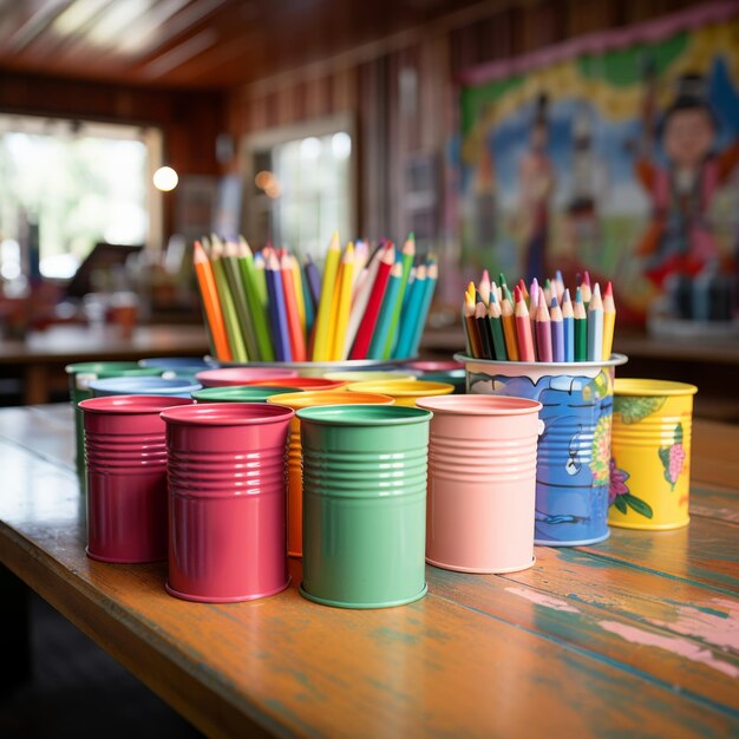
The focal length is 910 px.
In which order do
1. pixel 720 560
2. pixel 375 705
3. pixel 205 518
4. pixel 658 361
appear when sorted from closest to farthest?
1. pixel 375 705
2. pixel 205 518
3. pixel 720 560
4. pixel 658 361

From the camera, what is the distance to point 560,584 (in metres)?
0.72

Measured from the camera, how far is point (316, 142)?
609 cm

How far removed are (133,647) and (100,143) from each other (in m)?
6.74

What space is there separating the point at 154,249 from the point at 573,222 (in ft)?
12.4

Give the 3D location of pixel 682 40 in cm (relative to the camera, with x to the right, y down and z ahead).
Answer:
(130, -136, 375)

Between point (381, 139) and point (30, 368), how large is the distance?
3.23m

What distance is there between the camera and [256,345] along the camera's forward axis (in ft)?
3.78

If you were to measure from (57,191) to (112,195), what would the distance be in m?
0.41

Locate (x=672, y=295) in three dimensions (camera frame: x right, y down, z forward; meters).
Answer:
(1.22, -0.30, 3.66)

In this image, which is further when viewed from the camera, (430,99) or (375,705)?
(430,99)

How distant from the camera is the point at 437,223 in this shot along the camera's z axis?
5051mm

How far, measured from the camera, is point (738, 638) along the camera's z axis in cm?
60

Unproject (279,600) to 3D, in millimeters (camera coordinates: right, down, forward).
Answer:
(-68, 173, 678)

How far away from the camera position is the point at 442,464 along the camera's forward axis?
2.45 feet

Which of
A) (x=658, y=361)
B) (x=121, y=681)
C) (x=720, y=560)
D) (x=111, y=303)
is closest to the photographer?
(x=720, y=560)

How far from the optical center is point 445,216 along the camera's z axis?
195 inches

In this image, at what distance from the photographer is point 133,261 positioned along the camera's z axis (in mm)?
4773

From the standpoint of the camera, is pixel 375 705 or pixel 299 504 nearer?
pixel 375 705

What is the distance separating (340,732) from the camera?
1.54 feet

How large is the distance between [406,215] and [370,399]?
4620 mm

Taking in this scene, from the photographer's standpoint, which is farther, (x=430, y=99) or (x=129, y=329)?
(x=430, y=99)

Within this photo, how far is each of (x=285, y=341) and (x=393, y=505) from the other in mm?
504
